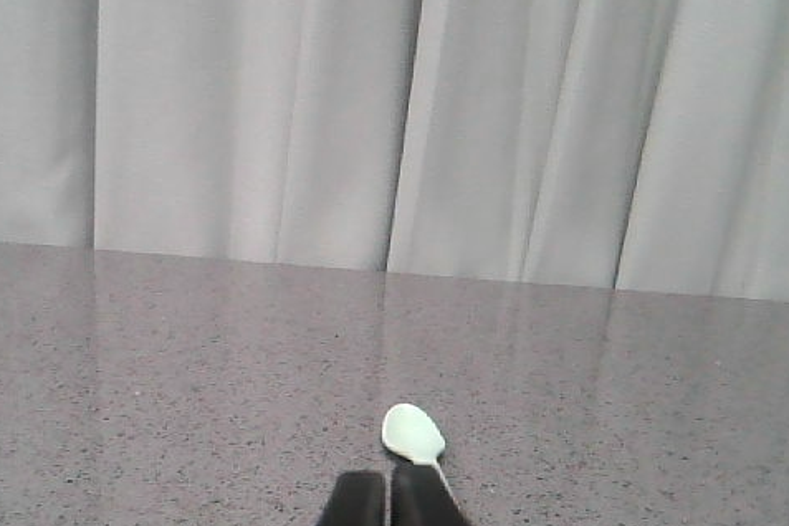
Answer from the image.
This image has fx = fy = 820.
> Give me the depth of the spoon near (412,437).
42.4 cm
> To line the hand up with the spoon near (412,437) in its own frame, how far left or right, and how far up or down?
2.0 cm to the right and 14.3 cm down
